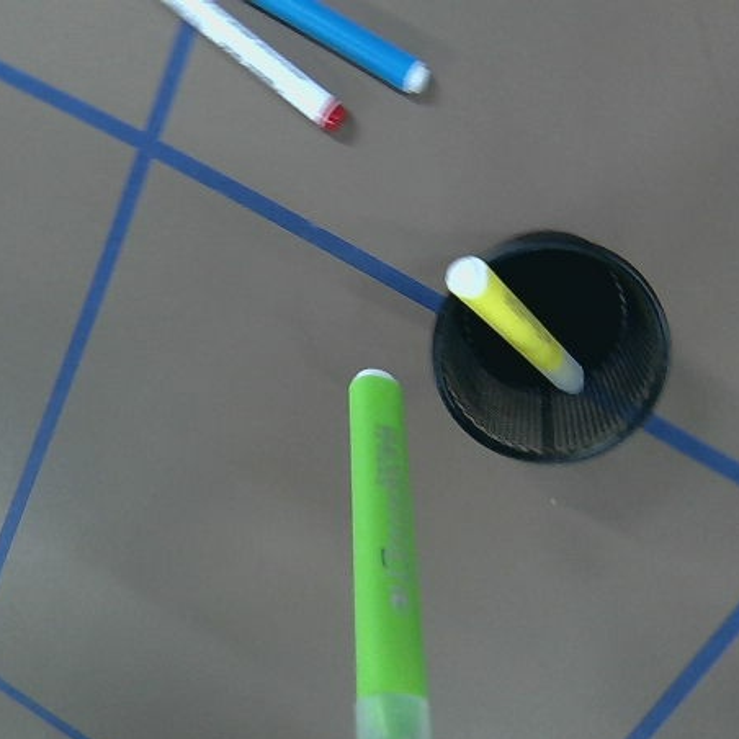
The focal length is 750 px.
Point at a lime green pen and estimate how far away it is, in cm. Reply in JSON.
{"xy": [393, 726], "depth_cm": 15.2}
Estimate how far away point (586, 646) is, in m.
0.42
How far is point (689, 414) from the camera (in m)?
0.38
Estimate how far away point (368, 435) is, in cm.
20.6
